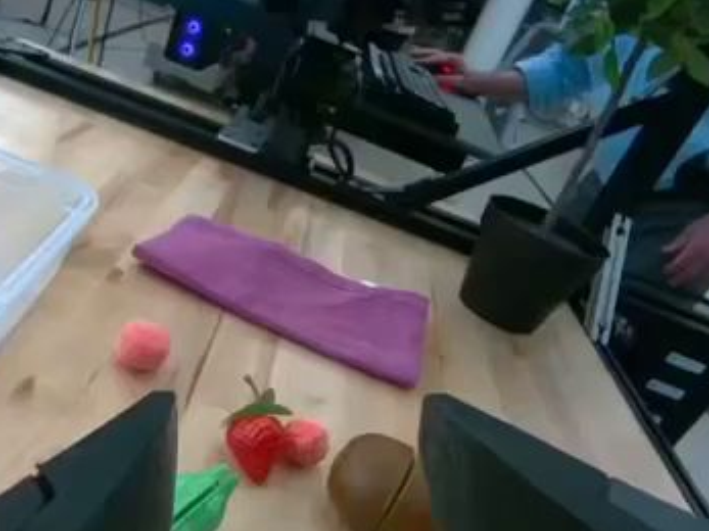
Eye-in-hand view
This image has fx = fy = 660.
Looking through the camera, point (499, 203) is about 0.724 m away.
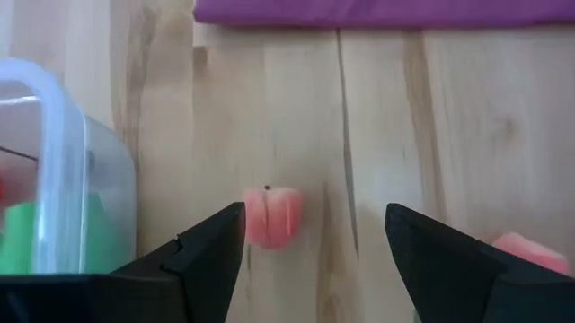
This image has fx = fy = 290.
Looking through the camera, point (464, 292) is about 0.066 m away.
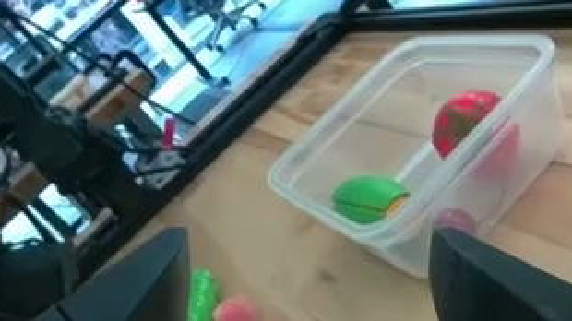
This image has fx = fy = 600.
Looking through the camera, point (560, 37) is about 0.473 m away.
